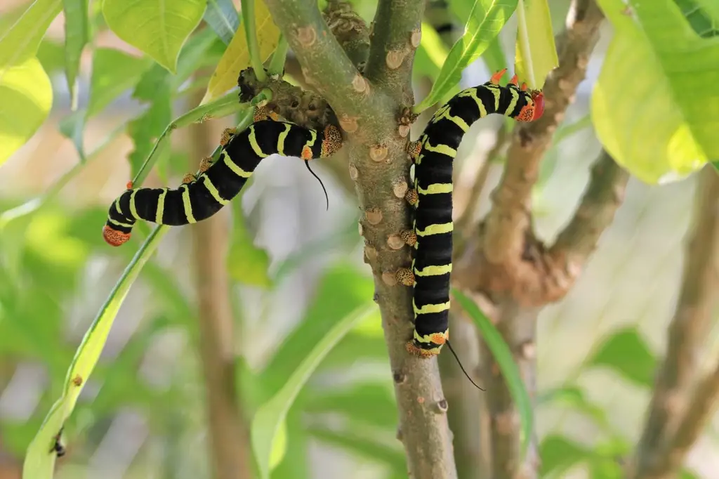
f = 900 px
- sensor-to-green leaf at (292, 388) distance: 16.7 inches.
